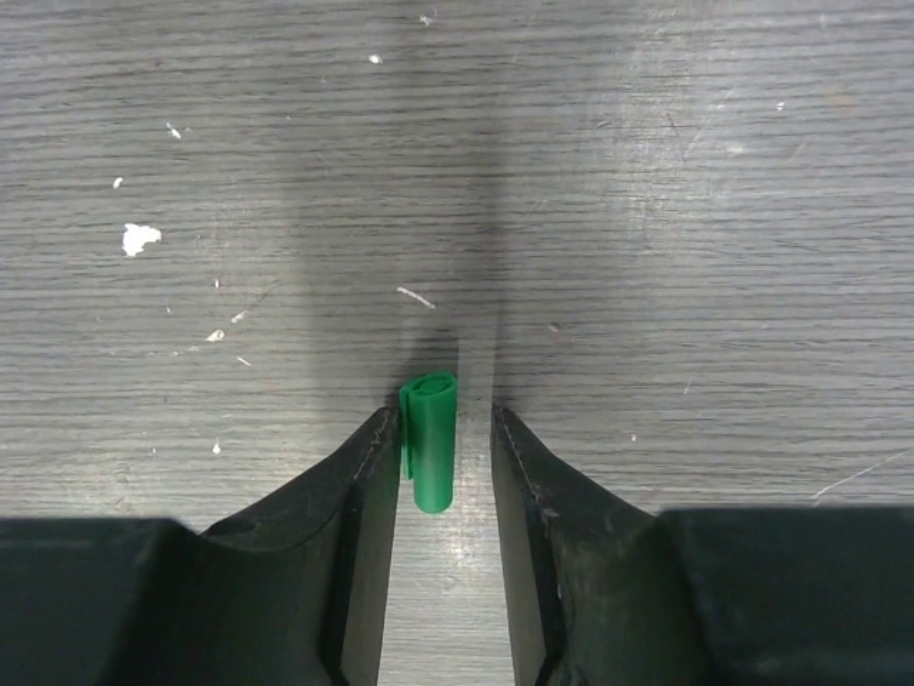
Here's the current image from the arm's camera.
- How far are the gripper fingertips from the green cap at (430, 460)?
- around 1.2 centimetres
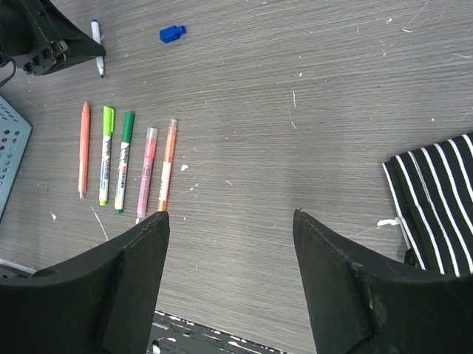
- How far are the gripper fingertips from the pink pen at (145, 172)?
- around 25.1 centimetres
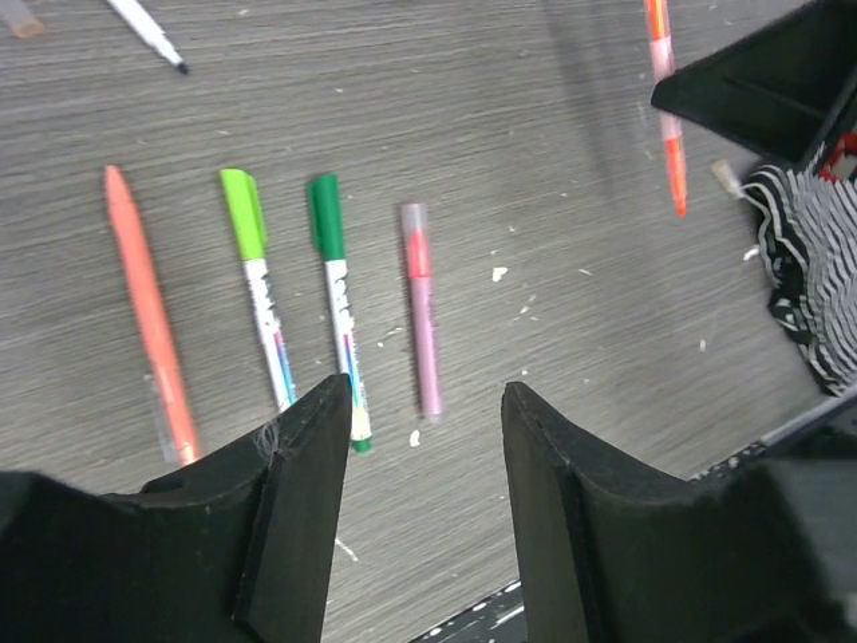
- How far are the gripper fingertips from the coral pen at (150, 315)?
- around 14.3 centimetres
